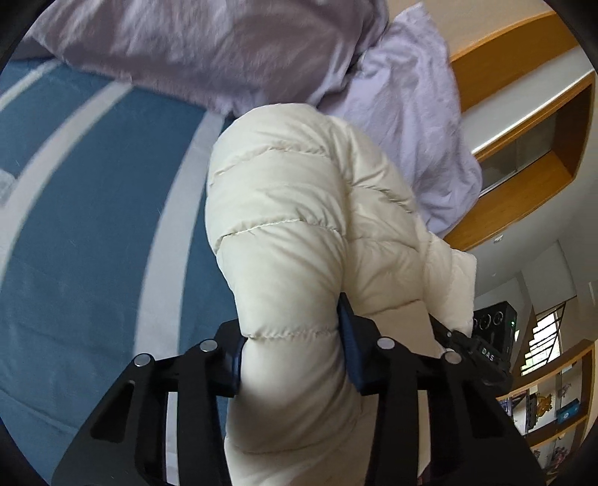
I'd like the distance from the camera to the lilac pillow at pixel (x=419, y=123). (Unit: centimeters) 31.6 centimeters
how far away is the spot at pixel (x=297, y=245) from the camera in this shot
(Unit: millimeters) 98 millimeters
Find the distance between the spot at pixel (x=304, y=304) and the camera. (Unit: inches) 3.5 inches
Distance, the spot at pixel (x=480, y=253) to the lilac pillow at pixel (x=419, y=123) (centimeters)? 152.5 centimeters
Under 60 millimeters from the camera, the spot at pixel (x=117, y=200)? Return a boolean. false
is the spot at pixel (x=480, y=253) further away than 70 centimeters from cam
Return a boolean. true
